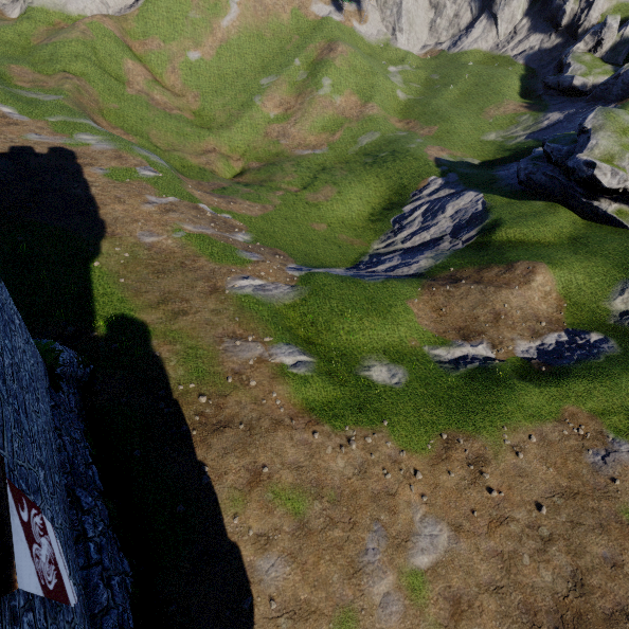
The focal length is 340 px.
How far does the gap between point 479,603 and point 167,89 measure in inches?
2464

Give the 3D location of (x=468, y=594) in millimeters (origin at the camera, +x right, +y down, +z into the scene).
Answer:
(5532, 10041, 12248)

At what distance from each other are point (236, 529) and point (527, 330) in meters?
20.5

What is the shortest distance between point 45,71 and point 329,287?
43761 mm

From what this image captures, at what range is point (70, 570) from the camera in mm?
7437

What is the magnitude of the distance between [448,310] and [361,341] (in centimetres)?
743

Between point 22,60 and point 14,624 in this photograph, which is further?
point 22,60

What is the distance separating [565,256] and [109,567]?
103 feet

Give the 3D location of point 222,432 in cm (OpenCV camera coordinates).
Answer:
(-377, 484, 1409)

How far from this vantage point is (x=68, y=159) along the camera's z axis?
2764cm

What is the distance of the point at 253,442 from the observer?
1408cm

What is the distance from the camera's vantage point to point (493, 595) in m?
12.3

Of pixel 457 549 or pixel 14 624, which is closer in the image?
pixel 14 624

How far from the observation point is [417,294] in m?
24.4

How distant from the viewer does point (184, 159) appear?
4138cm

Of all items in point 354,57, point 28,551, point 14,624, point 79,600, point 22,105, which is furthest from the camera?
point 354,57

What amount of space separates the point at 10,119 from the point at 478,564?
148ft

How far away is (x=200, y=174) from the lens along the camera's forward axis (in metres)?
40.4

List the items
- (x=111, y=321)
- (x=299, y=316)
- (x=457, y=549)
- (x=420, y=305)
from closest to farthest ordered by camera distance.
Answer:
(x=457, y=549)
(x=111, y=321)
(x=299, y=316)
(x=420, y=305)

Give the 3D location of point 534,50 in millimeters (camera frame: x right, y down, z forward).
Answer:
(37785, -45491, 56946)

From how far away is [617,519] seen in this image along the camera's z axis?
13.7 m

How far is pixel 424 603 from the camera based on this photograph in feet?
39.0

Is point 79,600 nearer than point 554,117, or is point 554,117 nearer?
point 79,600
